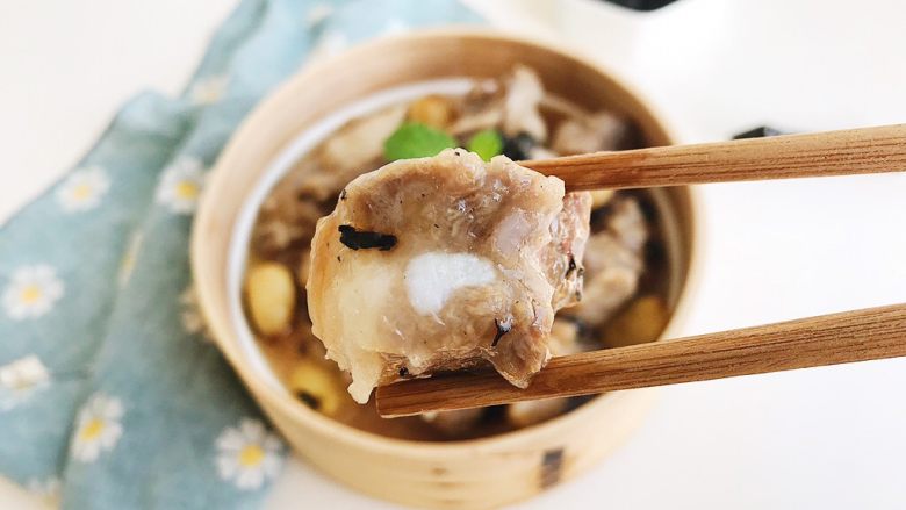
Could you tell me the width of the bamboo steamer rim at (287, 400) in mm? No need to be exact. Answer in JSON.
Answer:
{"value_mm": 150}
Depth to the green herb leaf at (416, 142), please. I need it in mm. No need to be exact. Answer in JSON.
Answer:
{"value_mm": 376}
In three-dimensional space, how far apart are the green herb leaf at (416, 142) and the bamboo steamer rim at (287, 400) in mm? No need to be exact. Answer in JSON.
Answer:
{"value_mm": 87}
Work out how long the green herb leaf at (416, 142) is. I need it in mm. No need to be exact. Answer in JSON.
Answer:
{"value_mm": 21}
